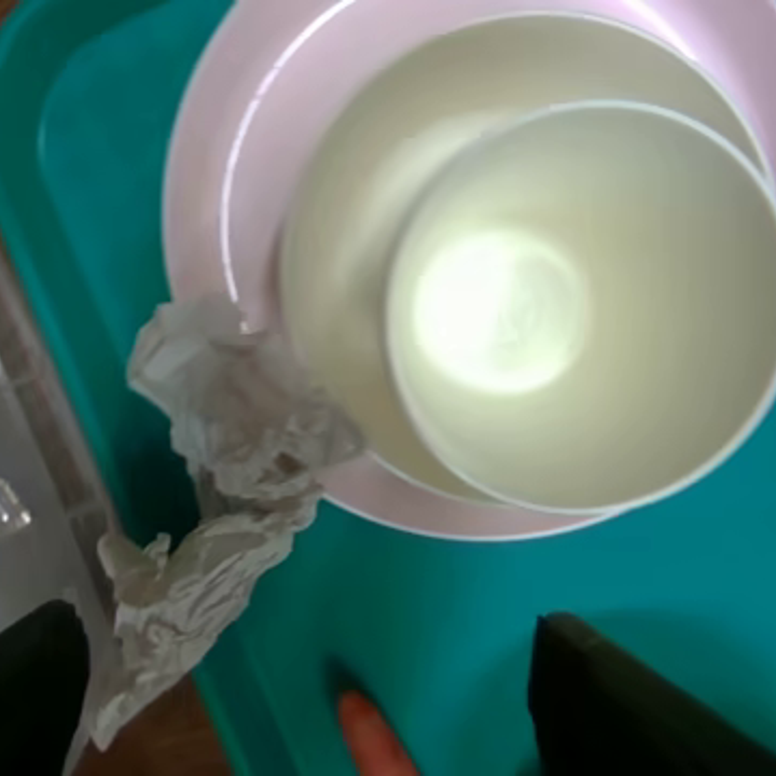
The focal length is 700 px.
Relative to my gripper, is the teal tray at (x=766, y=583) on the left or the right? Answer in a sentence.
For the teal tray, it's right.

how far to the round pale plate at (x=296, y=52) from gripper tips in each direction
Answer in a sentence.
Travel 0.003 metres left, 0.071 metres up and 0.152 metres forward.

How far ahead, along the approach direction, is the teal tray from the gripper fingers? Tell me briefly.
Approx. 0.103 metres.

